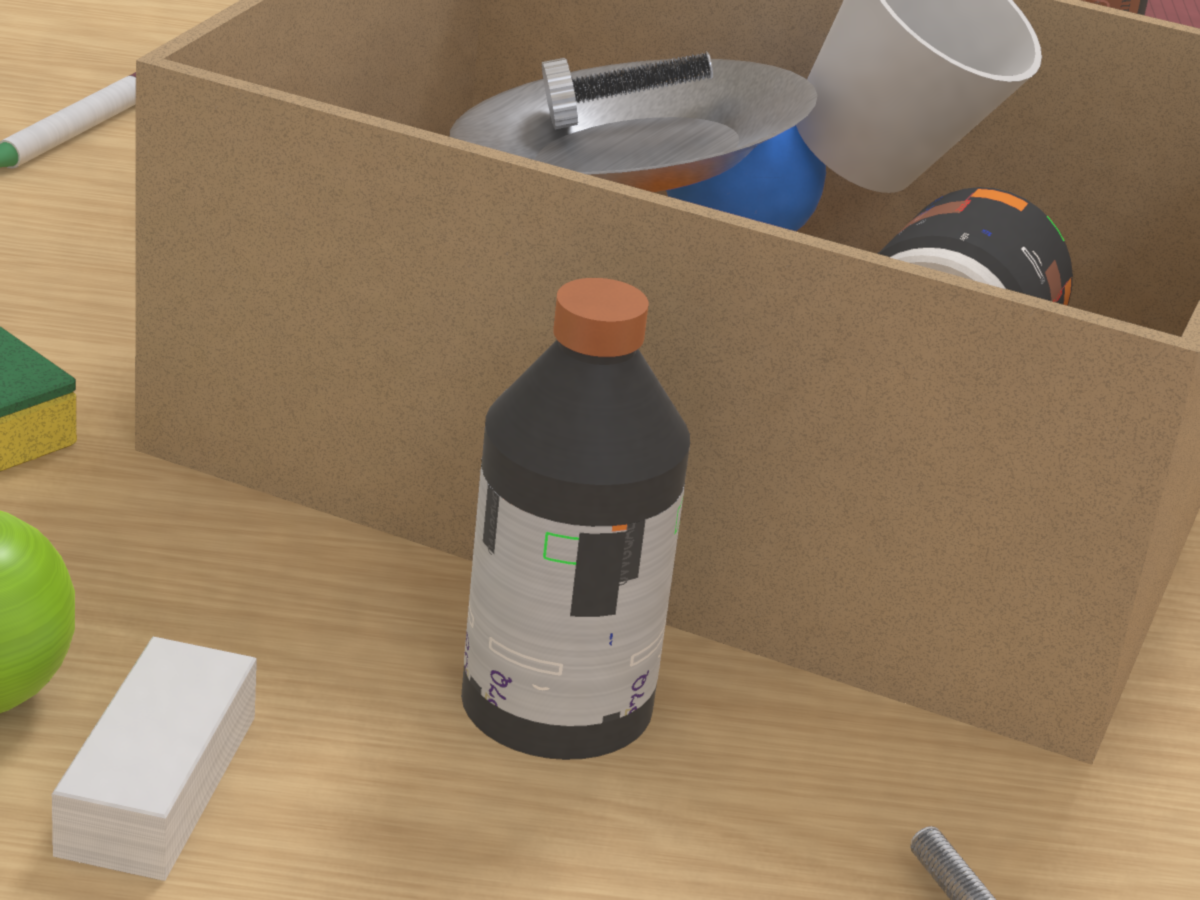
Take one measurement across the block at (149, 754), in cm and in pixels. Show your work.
Actual size ≈ 4.5 cm
Edges: (96, 725), (214, 790)
Apparent size = √((214 − 96)² + (790 − 725)²) = 135 px
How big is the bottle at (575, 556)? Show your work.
Actual size ≈ 17.0 cm
Edges: (556, 758), (602, 278)
Apparent size = √((602 − 556)² + (758 − 278)²) = 482 px
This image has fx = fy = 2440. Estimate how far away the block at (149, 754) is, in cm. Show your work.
Distance from the camera = focal length × actual size ÷ apparent size = 2440 × 4.5 ÷ 135 = 81.3 cm
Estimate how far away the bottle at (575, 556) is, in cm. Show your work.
Distance from the camera = focal length × actual size ÷ apparent size = 2440 × 17.0 ÷ 482 = 86.1 cm
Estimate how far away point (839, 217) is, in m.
1.149
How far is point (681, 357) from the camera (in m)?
0.869
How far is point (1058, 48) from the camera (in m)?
1.070
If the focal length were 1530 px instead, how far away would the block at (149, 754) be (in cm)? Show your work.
Distance from the camera = focal length × actual size ÷ apparent size = 1530 × 4.5 ÷ 135 = 51.0 cm
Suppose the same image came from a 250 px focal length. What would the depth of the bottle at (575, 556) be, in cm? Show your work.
Distance from the camera = focal length × actual size ÷ apparent size = 250 × 17.0 ÷ 482 = 8.8 cm
